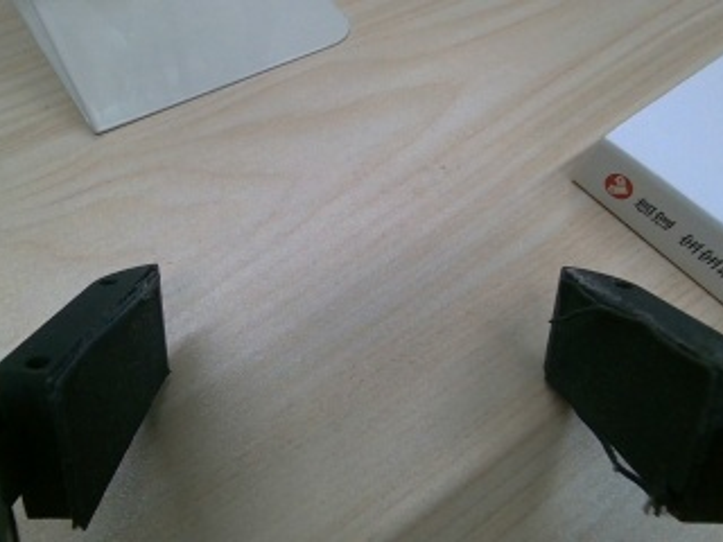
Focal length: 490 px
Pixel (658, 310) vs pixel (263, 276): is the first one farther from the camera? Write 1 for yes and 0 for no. 0
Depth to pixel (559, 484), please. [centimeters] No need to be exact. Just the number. 9
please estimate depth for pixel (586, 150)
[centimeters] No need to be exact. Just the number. 14
